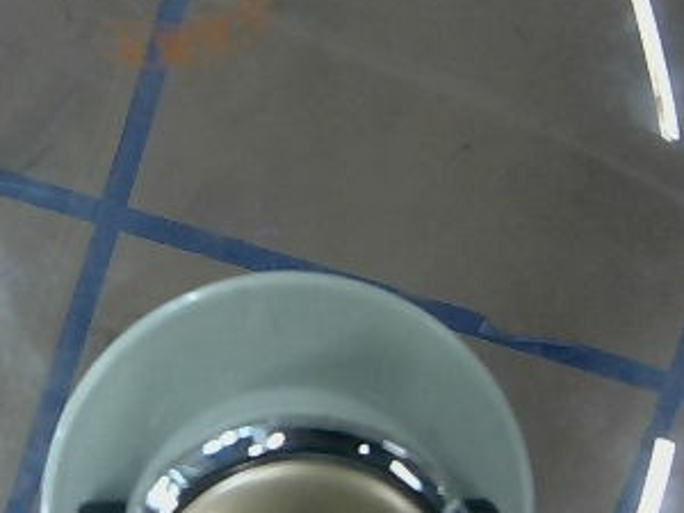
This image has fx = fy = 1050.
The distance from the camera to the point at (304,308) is 15.2 cm.
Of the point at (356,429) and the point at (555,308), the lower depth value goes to the point at (356,429).
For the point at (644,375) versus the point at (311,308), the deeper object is the point at (644,375).
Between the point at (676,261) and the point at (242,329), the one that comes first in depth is the point at (242,329).
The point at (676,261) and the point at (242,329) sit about 28.8 cm from each other.
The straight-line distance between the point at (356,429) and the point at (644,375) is 27.5 cm.
